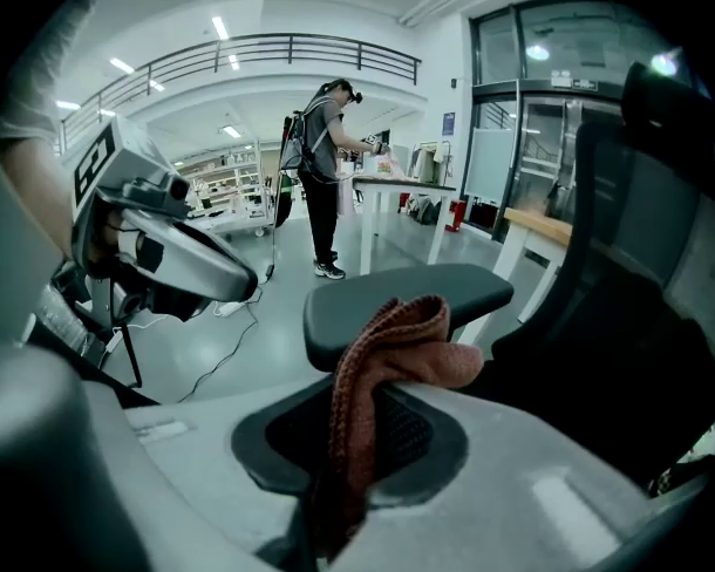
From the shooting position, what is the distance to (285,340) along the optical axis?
912mm

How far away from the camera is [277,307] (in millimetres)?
1128

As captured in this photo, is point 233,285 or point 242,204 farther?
point 242,204

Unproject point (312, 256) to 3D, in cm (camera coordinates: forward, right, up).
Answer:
(178.4, -46.5, 30.9)

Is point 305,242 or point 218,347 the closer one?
point 218,347

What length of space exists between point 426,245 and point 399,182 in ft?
4.268

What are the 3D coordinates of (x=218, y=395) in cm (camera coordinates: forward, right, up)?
(61.5, -64.4, -50.8)

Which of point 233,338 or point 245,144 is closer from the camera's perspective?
point 233,338

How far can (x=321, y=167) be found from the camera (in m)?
1.020

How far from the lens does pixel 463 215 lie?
2.796 m

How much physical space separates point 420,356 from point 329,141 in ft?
4.357

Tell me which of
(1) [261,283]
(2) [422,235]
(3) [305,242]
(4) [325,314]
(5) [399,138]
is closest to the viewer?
(4) [325,314]

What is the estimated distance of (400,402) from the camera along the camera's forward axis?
0.070 metres

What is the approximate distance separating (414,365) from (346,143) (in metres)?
1.298

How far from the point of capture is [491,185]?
2285mm

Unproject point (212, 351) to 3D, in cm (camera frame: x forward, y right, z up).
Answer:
(80.2, -81.8, -36.7)

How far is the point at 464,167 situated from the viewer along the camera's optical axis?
2.535m

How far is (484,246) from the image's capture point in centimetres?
222.2

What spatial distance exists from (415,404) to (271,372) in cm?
89.1

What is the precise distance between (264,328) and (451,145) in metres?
3.711

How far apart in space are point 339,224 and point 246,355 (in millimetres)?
2435

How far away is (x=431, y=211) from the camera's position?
285.2cm

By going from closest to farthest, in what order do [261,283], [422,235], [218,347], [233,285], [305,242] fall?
[233,285]
[218,347]
[261,283]
[305,242]
[422,235]
